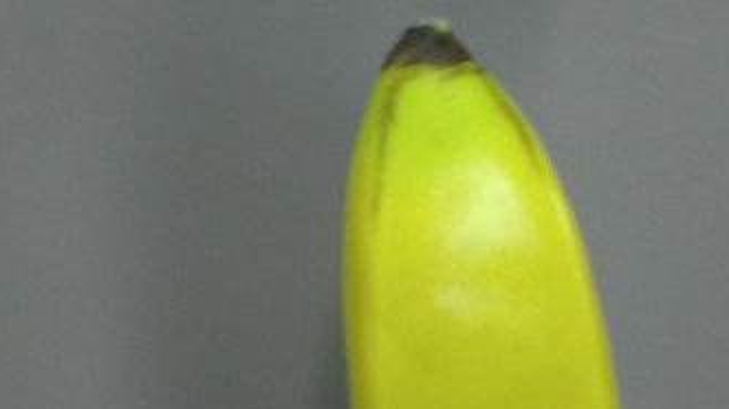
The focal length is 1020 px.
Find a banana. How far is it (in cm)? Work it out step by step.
Position in the image: (483, 379)
Endpoints: (347, 334), (598, 301)
Size in pixels = √((598 − 347)² + (334 − 301)²) = 253 px
True size ≈ 3.4 cm
Distance from the camera = focal length × true size ÷ size in pixels = 1020 × 3.4 ÷ 253 = 13.7 cm
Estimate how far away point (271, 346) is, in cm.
35.9
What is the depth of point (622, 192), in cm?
35.4
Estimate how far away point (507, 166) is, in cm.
13.7
